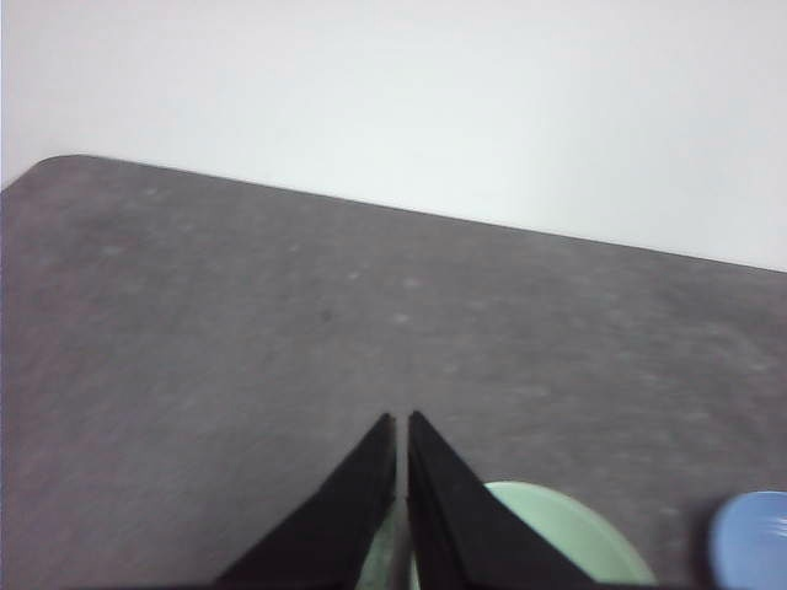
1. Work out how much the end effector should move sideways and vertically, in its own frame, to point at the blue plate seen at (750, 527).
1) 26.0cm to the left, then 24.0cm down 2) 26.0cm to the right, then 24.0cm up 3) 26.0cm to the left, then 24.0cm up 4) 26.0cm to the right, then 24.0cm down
4
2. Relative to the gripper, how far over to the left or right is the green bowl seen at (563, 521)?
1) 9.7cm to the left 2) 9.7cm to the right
2
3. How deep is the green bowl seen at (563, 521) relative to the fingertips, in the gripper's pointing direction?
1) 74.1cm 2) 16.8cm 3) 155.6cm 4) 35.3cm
2
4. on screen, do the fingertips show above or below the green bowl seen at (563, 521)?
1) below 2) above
2
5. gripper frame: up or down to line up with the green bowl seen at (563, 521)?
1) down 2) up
1
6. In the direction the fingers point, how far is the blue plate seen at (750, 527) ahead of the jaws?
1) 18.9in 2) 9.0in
2
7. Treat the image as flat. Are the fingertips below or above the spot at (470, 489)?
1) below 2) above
2
